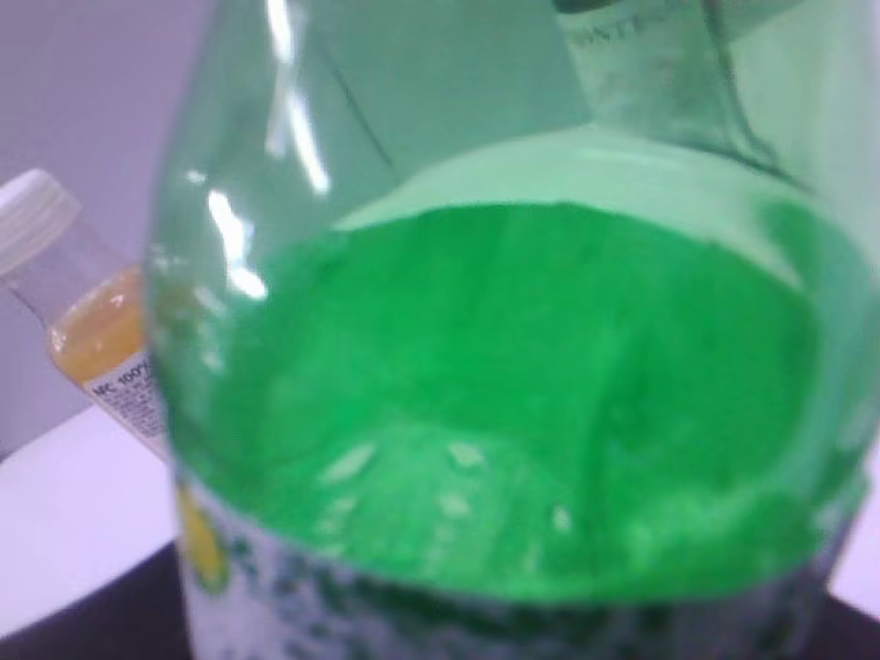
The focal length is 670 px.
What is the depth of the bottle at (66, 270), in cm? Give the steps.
Real size: about 10.2 cm
Edges: (9, 182), (163, 419)
Apparent size = sqrt((163 - 9)^2 + (419 - 182)^2) = 283 px
Distance = focal length * real size / apparent size = 670 * 10.2 / 283 = 24.1 cm
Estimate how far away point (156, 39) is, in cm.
40.9
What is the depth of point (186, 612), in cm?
6.8
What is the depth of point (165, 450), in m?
0.269
